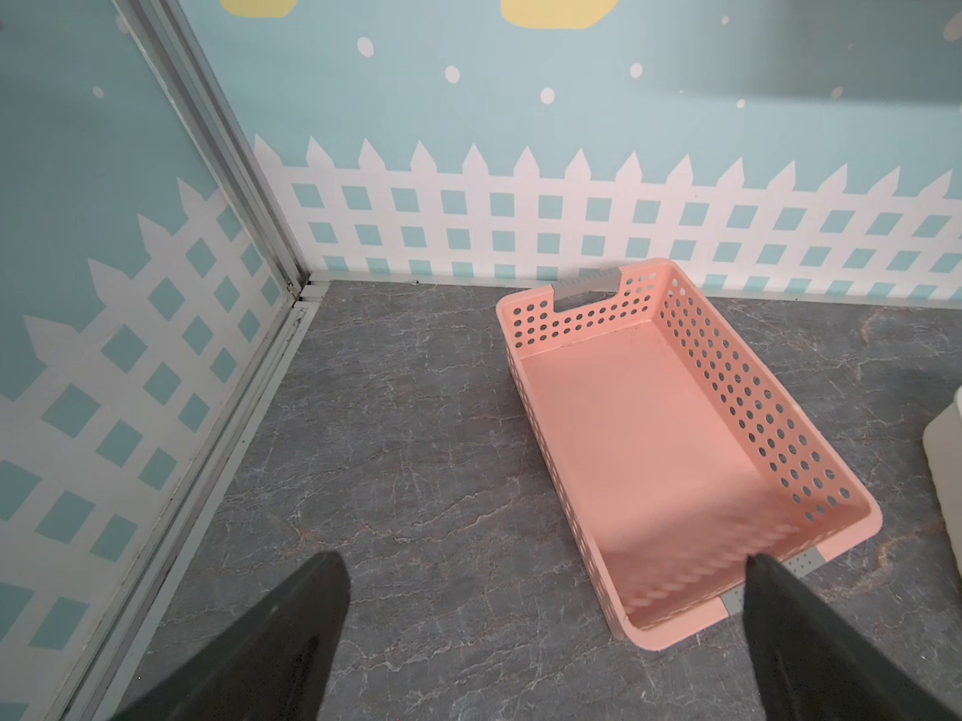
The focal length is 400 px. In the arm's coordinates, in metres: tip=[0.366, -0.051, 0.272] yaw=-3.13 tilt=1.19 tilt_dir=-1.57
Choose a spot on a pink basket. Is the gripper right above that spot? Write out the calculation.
Pink basket: at (696, 471)
Spot straight below the gripper: (526, 681)
Error right in the picture ~ 0.161 m
Error up in the picture ~ 0.148 m
Picture right, in the arm's axes = (cos(yaw), sin(yaw)) = (cos(-3.13), sin(-3.13)) = (-1.000, -0.012)
Picture up, in the arm's axes = (-sin(yaw), cos(yaw)) = (0.012, -1.000)
Move = error right * picture right + error up * picture up = 0.161 * (-1.000, -0.012) + 0.148 * (0.012, -1.000) = (-0.159, -0.150) m
New position = tip + move = (0.366, -0.051) + (-0.159, -0.150) = (0.207, -0.201) m
Distance to move = sqrt((-0.159)**2 + (-0.150)**2) = 0.219 m
Lined up (within 0.02 m)? 0.219 >= 0.02, so no
